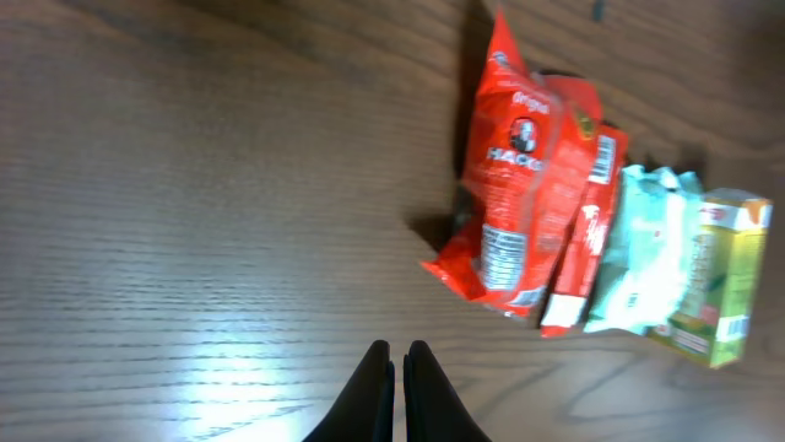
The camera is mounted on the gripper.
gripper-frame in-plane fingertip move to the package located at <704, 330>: Right: 24.1cm / down: 13.9cm.
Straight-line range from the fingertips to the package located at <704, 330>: 32.6cm.
